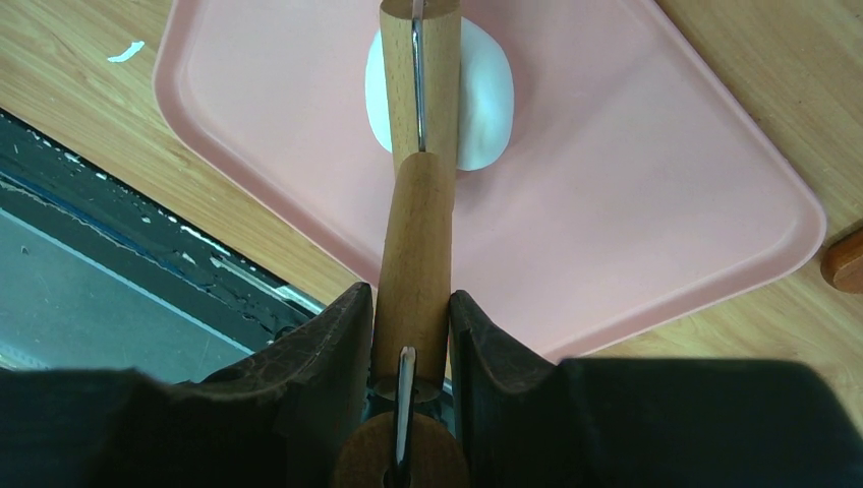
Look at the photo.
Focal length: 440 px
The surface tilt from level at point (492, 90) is 47 degrees.
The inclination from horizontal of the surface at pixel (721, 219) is 1 degree.
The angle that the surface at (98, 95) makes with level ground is 0 degrees.
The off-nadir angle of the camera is 42 degrees.
